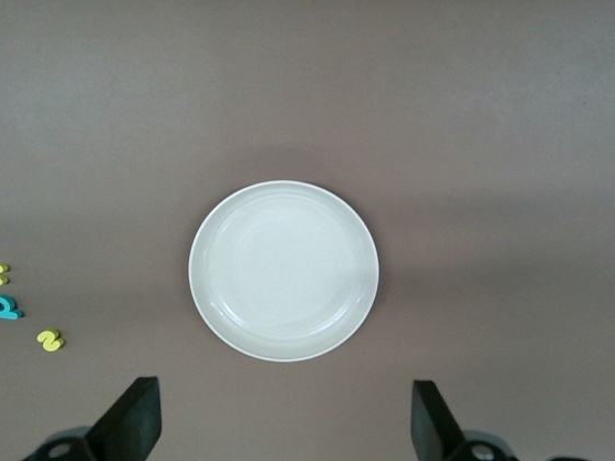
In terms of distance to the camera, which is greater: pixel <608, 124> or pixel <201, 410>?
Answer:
pixel <201, 410>
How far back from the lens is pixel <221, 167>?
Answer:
17.8 in
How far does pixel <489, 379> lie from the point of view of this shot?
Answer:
19.7 in
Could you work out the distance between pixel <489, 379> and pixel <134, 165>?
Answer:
18.5 in
